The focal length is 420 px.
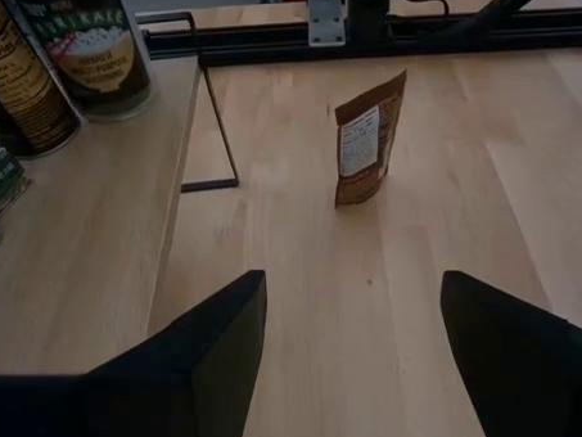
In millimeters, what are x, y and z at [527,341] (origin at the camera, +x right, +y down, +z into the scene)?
(40, 21, 67)

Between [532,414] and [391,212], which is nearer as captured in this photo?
[532,414]

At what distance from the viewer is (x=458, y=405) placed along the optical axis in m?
0.29

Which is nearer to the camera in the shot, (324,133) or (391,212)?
(391,212)

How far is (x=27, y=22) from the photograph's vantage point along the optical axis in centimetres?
23.8

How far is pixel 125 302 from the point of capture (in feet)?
0.65

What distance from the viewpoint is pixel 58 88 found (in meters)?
0.27

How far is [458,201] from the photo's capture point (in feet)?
1.31

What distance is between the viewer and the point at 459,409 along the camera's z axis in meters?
0.28

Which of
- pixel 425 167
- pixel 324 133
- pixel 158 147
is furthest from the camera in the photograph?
pixel 324 133

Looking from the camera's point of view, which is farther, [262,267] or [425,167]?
[425,167]

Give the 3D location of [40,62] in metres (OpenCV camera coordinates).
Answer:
(-0.147, -0.092, 0.252)

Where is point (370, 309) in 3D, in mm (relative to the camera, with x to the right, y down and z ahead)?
(66, 75, 340)

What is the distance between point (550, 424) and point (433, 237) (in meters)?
0.33

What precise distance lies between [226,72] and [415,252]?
1.210 ft

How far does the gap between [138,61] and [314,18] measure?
1.327 ft

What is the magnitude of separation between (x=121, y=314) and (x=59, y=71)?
0.525 ft

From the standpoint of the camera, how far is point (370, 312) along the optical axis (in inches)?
13.28

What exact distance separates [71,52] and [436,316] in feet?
1.02

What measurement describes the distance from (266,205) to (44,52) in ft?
0.73

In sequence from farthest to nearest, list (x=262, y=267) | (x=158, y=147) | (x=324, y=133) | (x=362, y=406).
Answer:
(x=324, y=133) > (x=262, y=267) > (x=362, y=406) > (x=158, y=147)

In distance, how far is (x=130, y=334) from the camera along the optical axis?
18.7 cm

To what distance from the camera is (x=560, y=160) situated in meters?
0.42
